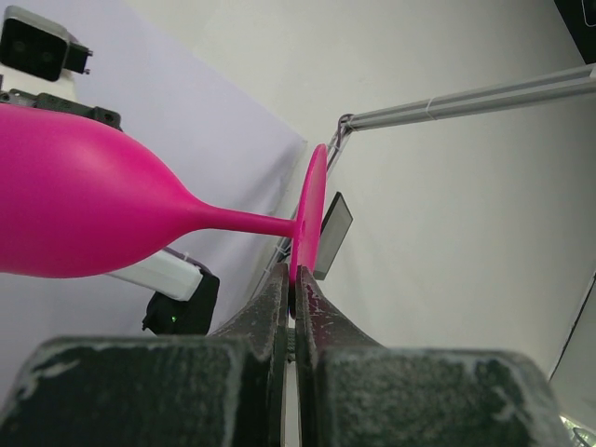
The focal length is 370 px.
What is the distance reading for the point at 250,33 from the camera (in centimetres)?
93.0

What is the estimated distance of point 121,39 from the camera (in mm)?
771

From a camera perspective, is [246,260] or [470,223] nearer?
[246,260]

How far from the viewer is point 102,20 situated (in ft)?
2.458

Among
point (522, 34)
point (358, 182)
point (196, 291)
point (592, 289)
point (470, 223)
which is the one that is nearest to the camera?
point (196, 291)

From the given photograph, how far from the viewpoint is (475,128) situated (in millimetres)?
1446

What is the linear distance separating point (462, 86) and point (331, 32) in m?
0.671

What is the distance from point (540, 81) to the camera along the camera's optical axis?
53.7 cm

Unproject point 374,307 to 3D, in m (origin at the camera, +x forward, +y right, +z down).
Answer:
(1.244, 0.265, 0.279)

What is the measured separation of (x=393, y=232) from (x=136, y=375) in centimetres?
126.7

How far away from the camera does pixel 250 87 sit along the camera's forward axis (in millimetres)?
945

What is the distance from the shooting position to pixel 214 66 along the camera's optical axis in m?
0.890

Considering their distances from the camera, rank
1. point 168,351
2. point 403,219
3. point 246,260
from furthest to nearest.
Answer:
point 403,219 > point 246,260 > point 168,351

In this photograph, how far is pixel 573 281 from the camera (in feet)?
6.874

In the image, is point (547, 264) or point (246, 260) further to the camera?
point (547, 264)

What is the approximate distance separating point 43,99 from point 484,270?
1.681 meters

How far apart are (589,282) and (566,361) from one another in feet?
1.757

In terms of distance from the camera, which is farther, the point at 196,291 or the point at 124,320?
the point at 124,320

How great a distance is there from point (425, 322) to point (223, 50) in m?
1.166

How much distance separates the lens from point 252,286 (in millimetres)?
1001

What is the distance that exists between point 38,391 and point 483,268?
176.4 cm

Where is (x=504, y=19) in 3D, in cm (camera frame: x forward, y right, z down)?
(152.9, 88.0, -87.9)

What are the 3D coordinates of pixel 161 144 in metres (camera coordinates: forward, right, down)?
(0.836, -0.312, -0.187)
